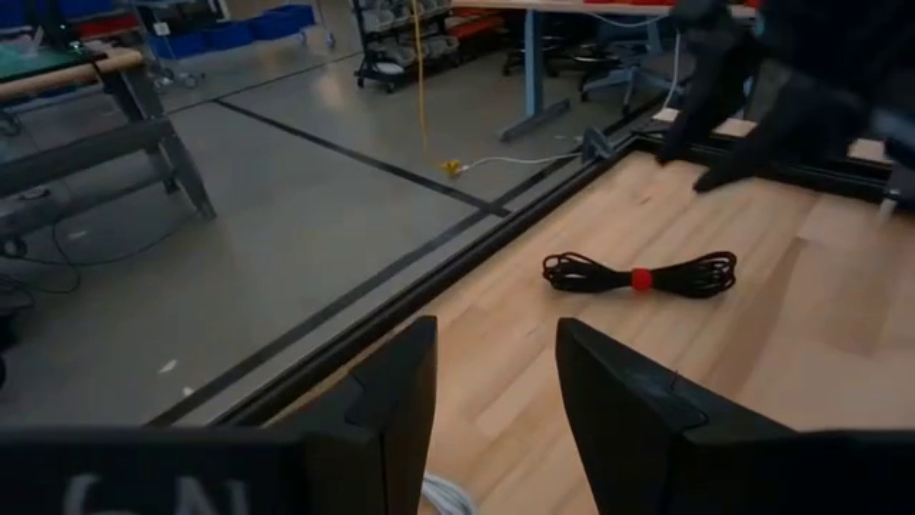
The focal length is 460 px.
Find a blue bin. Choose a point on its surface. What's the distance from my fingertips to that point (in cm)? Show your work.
Where the fingertips would meet: at (503, 343), depth ~ 11.0 cm
Blue bin: at (230, 35), depth ~ 471.8 cm
Ahead = object depth - fingertip depth = 471.8 - 11.0 = 460.8 cm
Right of the fingertips ~ -237.6 cm
Down from the fingertips ~ -235.5 cm
Straight-line distance = sqrt(ahead**2 + right**2 + down**2) = sqrt(460.8**2 + (-237.6)**2 + (-235.5)**2) = 569.4 cm
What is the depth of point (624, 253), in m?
0.515
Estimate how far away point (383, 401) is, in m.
0.066
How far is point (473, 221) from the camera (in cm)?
220.4
